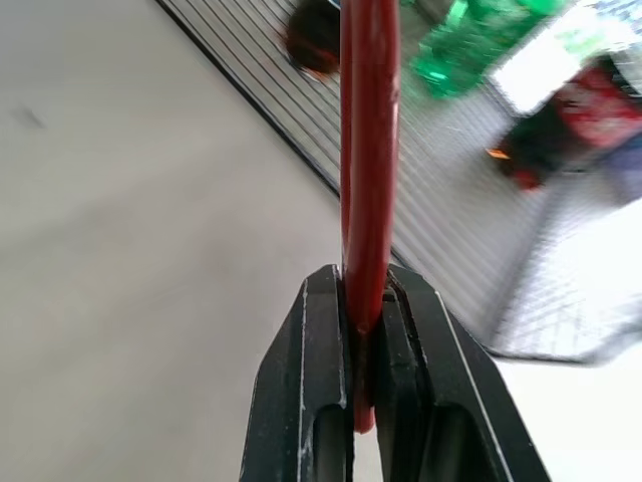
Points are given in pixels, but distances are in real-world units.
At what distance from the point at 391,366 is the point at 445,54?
296 millimetres

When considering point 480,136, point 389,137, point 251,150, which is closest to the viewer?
point 389,137

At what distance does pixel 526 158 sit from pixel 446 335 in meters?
0.283

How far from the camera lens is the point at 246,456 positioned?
5.4 cm

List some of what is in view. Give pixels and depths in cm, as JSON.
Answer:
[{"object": "red bottle opener", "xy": [369, 141], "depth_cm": 6.0}]

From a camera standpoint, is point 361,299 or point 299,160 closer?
point 361,299

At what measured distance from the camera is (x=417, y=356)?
0.204 ft

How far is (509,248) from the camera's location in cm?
27.0

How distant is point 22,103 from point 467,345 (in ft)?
0.707

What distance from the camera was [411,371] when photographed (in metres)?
0.060

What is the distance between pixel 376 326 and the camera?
69 millimetres

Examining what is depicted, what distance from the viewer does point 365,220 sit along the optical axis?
0.203 feet

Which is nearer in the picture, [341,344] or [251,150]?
[341,344]

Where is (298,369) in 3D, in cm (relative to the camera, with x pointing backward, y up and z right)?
(-6.0, -2.0, -0.3)

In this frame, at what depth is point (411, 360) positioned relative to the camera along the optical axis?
2.43 inches

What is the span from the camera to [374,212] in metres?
0.061

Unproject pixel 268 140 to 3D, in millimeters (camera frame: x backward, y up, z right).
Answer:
(-229, 58, -28)

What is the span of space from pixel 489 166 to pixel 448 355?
281 millimetres
